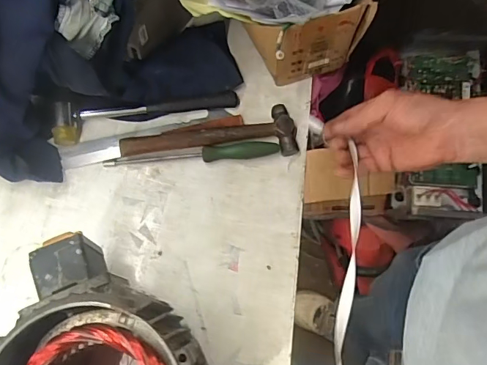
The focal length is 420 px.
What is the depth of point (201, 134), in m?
0.584
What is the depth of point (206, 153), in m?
0.583
